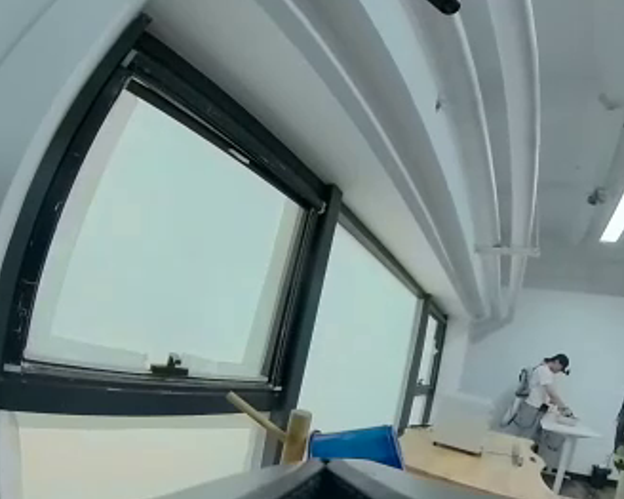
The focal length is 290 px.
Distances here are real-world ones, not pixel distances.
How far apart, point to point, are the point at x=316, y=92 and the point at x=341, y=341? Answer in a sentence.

The direct distance between the point at x=316, y=92 and the point at x=341, y=341 works out to 114.1 centimeters.

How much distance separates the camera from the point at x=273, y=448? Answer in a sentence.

The range from the camera to the point at x=273, y=448 is 89.8 centimeters.

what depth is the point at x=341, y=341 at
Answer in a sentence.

The point at x=341, y=341 sits 144.6 centimeters from the camera.

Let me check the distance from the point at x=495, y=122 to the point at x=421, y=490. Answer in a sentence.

Measured in 3D, the distance from the point at x=495, y=122 to the point at x=421, y=490 is 289.9 centimeters.

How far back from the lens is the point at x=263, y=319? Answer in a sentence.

The depth of the point at x=263, y=319 is 105.4 centimeters.

